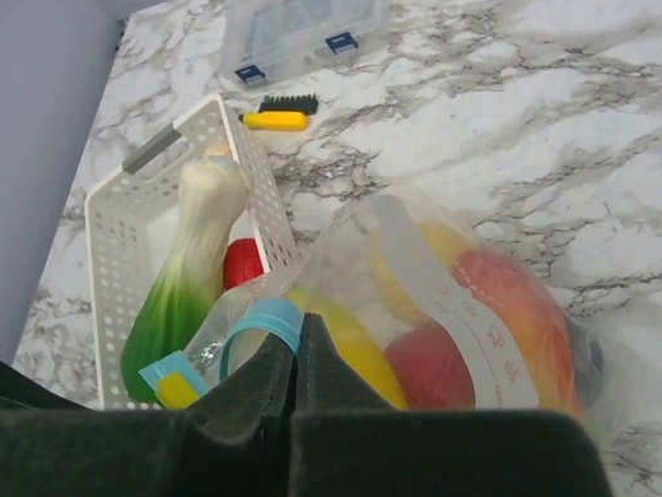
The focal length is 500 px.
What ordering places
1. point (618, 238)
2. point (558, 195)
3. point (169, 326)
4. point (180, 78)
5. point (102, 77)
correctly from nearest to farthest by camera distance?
point (618, 238) < point (558, 195) < point (169, 326) < point (180, 78) < point (102, 77)

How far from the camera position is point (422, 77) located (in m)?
0.486

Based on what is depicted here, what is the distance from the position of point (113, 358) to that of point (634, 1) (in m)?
0.554

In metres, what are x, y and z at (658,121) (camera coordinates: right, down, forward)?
(0.239, -0.092, 0.367)

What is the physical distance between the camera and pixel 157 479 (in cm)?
3.1

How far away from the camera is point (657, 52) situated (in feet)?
1.258

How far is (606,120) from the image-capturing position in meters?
0.386

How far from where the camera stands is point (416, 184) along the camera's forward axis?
0.451 meters

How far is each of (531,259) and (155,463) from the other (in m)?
0.386

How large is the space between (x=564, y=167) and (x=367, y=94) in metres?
0.211

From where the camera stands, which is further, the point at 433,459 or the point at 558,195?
the point at 558,195

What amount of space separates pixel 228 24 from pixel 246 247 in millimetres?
323

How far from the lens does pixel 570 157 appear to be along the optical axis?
0.391 meters

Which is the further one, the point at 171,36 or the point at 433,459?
the point at 171,36

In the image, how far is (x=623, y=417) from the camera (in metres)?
0.321

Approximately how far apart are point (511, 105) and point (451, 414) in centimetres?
44.2

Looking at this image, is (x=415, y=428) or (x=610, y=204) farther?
(x=610, y=204)

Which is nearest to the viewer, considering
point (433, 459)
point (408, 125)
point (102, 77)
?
point (433, 459)

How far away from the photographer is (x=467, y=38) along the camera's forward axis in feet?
1.552

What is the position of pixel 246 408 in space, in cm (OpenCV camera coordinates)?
(-1.4, 2.6, 8.0)

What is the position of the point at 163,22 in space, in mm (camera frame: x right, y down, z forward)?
(-255, -344, 760)

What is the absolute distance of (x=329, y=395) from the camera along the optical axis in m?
0.085

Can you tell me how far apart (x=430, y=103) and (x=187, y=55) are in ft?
1.293
